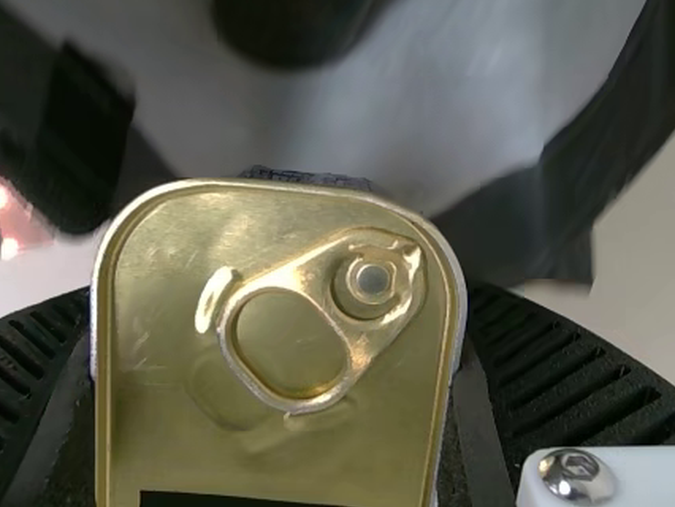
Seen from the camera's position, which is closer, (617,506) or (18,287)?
(617,506)

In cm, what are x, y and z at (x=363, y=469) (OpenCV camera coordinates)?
(0.4, 3.3, 9.6)

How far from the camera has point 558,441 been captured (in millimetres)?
76

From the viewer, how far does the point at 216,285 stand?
9.2 cm

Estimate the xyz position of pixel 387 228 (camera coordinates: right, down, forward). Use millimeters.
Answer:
(7, -4, 92)

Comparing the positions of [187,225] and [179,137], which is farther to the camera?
[179,137]

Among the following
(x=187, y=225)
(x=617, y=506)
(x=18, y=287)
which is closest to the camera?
(x=617, y=506)

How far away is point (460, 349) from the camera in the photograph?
3.79 inches

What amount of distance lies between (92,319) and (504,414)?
0.198ft

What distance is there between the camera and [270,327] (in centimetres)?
9.3

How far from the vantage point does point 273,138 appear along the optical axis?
237mm

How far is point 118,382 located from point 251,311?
0.076 ft

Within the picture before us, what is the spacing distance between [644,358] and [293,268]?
18.5 centimetres

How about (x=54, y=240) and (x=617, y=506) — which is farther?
(x=54, y=240)

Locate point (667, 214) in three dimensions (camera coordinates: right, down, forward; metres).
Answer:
(0.127, -0.015, 0.240)

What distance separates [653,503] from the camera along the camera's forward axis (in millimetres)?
61

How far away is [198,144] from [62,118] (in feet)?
0.286

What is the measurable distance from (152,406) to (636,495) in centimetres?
6.6

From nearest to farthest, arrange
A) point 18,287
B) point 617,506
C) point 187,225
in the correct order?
point 617,506 < point 187,225 < point 18,287

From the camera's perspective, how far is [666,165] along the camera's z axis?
24.4cm

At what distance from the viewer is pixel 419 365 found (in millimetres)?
94

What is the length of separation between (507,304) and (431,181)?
0.134 meters

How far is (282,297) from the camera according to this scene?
0.092 m
